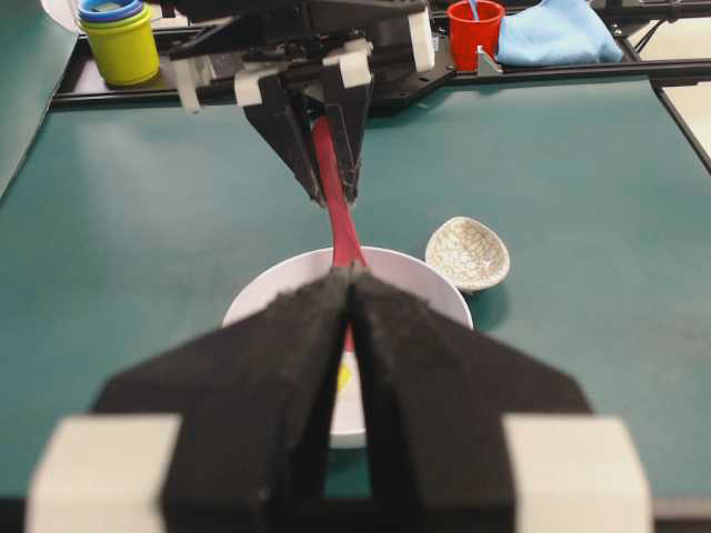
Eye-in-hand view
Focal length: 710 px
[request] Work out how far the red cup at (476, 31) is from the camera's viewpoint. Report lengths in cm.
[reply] The camera is 75.0 centimeters from the red cup at (476, 31).
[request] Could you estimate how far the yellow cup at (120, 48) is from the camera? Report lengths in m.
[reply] The depth is 0.770 meters.
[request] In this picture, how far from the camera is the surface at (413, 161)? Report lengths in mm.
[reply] Its depth is about 656 millimeters.
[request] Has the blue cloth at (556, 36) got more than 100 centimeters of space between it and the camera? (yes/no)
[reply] no
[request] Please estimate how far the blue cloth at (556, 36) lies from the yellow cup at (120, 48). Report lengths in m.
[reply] Estimated: 0.482 meters.
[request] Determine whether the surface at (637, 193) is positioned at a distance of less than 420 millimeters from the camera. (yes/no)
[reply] no
